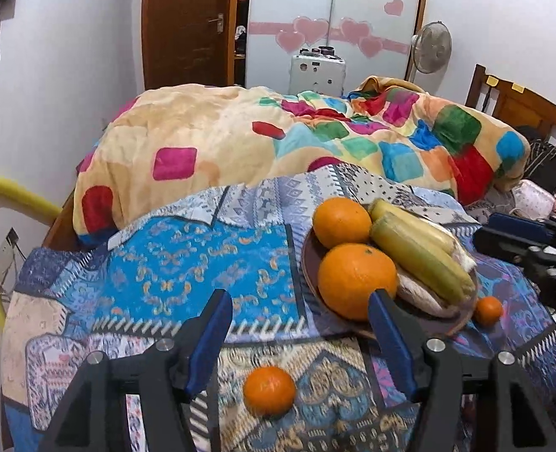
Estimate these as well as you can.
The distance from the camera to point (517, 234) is 14 centimetres.
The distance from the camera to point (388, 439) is 13 centimetres.
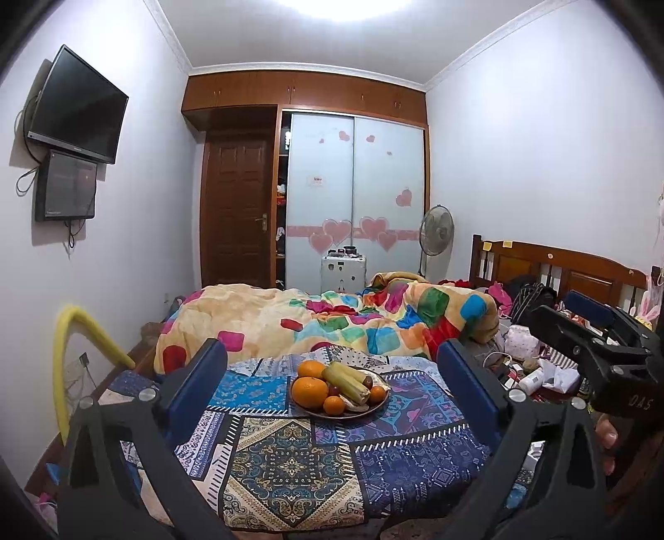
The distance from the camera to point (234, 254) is 281 centimetres.
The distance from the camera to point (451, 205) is 209 centimetres.
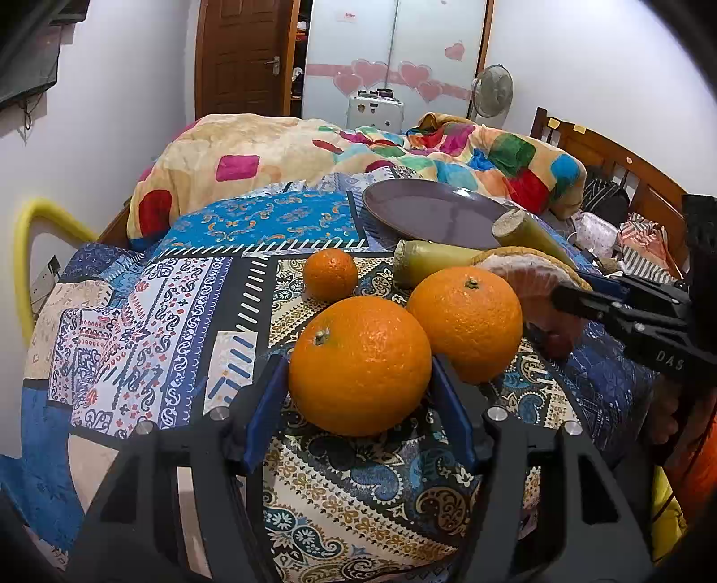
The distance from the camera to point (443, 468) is 10 centimetres.
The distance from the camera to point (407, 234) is 23 centimetres.
